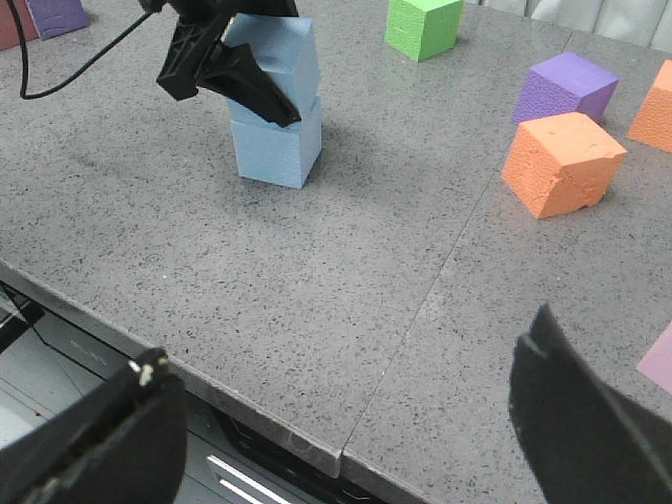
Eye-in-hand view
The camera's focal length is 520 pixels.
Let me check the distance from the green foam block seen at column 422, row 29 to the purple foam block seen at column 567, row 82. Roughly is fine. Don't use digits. Eighteen centimetres
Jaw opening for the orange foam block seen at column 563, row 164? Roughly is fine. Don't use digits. Nine centimetres
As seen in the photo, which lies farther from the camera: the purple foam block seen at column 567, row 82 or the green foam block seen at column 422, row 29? The green foam block
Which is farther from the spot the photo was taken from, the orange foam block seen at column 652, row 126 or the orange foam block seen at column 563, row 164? The orange foam block seen at column 652, row 126
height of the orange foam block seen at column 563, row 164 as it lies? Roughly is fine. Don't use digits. Six centimetres
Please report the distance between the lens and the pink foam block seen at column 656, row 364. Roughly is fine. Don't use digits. Thirty-four centimetres
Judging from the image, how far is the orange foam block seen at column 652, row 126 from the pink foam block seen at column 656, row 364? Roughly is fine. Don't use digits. Twenty-seven centimetres
